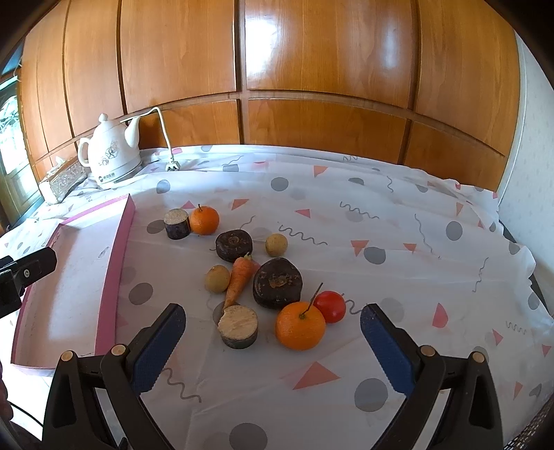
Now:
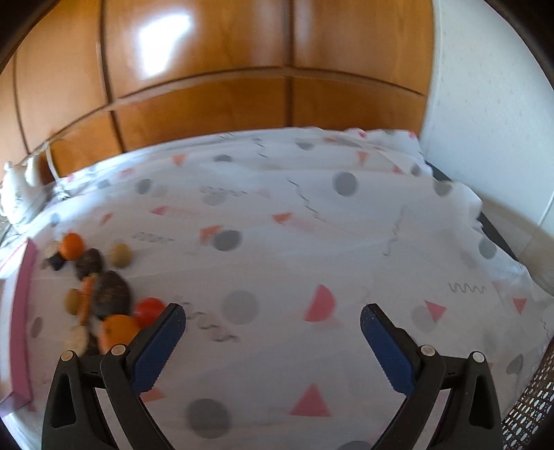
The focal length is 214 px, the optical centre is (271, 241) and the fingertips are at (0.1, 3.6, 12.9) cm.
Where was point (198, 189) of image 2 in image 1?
[336, 202]
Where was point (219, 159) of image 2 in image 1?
[353, 180]
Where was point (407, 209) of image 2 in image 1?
[489, 260]
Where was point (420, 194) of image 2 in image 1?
[500, 250]
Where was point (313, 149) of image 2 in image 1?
[426, 192]
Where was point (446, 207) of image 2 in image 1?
[513, 264]
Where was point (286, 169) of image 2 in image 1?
[406, 205]
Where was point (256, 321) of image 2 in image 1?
[403, 321]
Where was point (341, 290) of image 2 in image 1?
[450, 310]
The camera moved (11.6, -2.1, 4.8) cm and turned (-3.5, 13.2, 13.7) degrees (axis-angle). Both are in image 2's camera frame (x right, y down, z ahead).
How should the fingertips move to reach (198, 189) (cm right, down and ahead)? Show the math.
In image 1: (336, 202)
Lens distortion: too large to triangulate
Estimated depth ≈ 29.5 cm
Right of the camera ≈ -10.9 cm
Down from the camera ≈ -7.7 cm
From the fingertips = (right, down, depth) - fingertips = (-10.9, -7.7, 29.5) - (0.1, 3.6, 12.9) = (-11.0, -11.3, 16.6) cm
Between the fingers? no
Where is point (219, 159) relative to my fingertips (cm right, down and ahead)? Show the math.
In image 1: (353, 180)
Lens distortion: too large to triangulate
Estimated depth ≈ 31.5 cm
Right of the camera ≈ -8.4 cm
Down from the camera ≈ -13.0 cm
From the fingertips = (right, down, depth) - fingertips = (-8.4, -13.0, 31.5) - (0.1, 3.6, 12.9) = (-8.5, -16.6, 18.6) cm
Between the fingers? no
